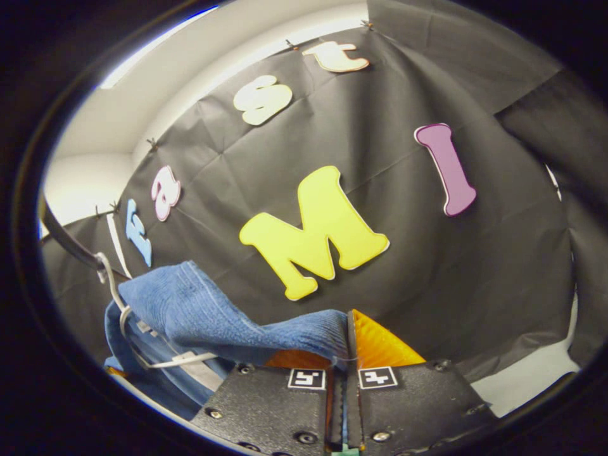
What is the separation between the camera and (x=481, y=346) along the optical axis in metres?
0.44

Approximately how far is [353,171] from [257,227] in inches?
12.67

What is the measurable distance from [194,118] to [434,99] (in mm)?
916

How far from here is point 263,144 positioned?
0.58 meters

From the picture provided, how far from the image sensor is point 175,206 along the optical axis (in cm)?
67.6

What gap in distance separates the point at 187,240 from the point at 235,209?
26.1 centimetres

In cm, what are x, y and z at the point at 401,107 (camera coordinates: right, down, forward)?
(26.7, -41.7, 45.3)

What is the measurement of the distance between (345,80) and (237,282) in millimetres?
838

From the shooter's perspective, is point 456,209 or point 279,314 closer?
point 456,209

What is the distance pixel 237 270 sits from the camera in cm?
61.8

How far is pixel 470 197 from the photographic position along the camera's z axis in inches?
16.72

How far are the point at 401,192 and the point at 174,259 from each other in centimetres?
85.3

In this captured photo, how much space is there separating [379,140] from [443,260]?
0.43 meters

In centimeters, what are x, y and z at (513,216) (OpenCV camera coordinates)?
(65.2, -4.8, 38.0)

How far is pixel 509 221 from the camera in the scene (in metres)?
0.39

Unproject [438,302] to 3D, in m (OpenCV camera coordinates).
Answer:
(0.402, 0.262, 0.480)

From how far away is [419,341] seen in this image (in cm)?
50.2

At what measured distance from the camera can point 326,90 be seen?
520 millimetres

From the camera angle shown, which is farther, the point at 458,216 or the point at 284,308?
the point at 284,308

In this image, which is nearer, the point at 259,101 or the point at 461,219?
the point at 461,219

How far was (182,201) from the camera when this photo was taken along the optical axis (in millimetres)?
667
